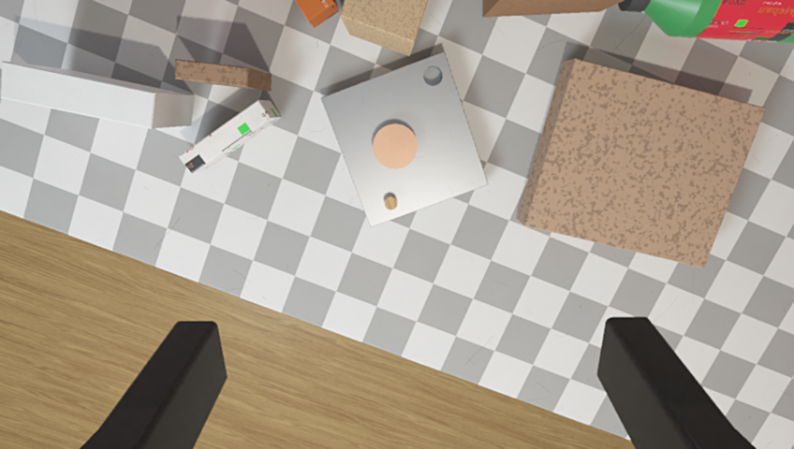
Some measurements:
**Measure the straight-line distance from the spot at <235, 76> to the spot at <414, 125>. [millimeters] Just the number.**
139

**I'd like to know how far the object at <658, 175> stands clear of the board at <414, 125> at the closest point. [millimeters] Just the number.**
34

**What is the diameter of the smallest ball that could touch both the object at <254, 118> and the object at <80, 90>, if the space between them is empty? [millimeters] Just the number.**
20

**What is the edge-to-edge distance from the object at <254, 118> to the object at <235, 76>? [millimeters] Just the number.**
8

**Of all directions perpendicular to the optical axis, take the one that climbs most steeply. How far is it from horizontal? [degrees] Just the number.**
12

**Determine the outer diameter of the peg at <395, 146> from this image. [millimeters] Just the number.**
35

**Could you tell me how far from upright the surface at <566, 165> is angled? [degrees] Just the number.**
90

